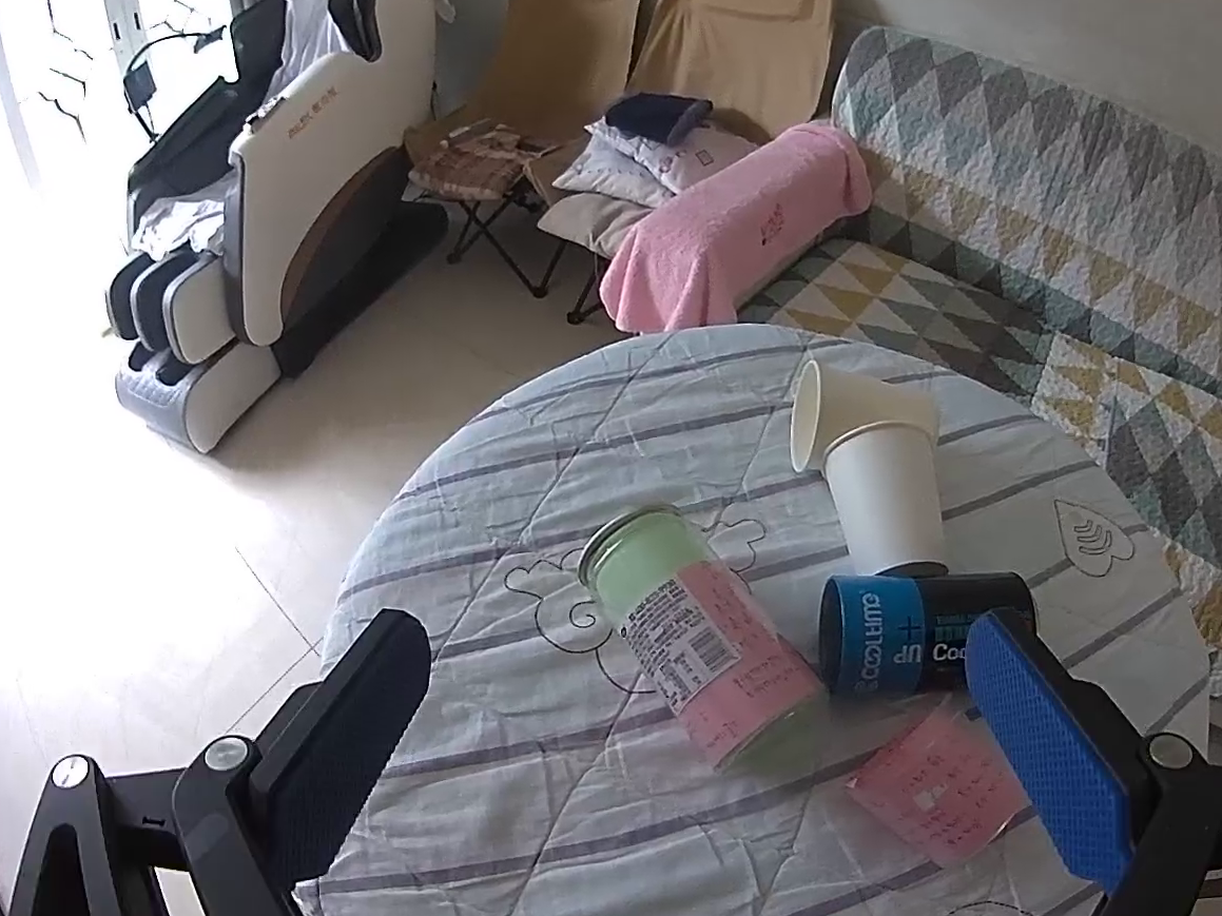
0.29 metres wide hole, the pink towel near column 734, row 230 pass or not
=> Yes
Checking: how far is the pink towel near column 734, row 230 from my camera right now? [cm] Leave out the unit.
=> 98.2
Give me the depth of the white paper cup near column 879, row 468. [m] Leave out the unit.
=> 0.357
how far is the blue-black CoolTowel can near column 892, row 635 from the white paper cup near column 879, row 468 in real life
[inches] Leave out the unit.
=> 4.0
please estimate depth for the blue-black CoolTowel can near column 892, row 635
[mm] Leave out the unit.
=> 289
